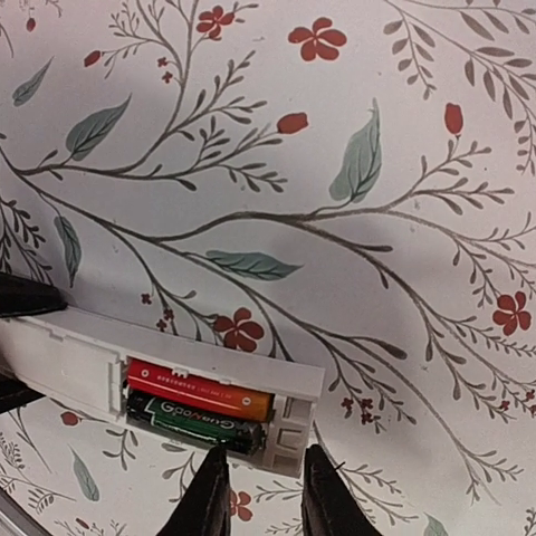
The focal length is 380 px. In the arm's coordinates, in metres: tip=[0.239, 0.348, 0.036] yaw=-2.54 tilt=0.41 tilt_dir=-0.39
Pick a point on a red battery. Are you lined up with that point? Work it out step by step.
Red battery: at (231, 401)
Spot straight below the gripper: (283, 413)
Offset right in the image ~ -0.009 m
Offset up in the image ~ 0.015 m
Image right, in the arm's axes = (cos(yaw), sin(yaw)) = (cos(-2.54), sin(-2.54)) = (-0.824, -0.566)
Image up, in the arm's axes = (-sin(yaw), cos(yaw)) = (0.566, -0.824)
Move = offset right * image right + offset up * image up = -0.009 * (-0.824, -0.566) + 0.015 * (0.566, -0.824) = (0.016, -0.007) m
Goal = tip + move = (0.239, 0.348) + (0.016, -0.007) = (0.255, 0.341) m
Length of the move = sqrt(0.016**2 + (-0.007)**2) = 0.017 m
Lined up (within 0.02 m)? 0.017 < 0.02, so yes
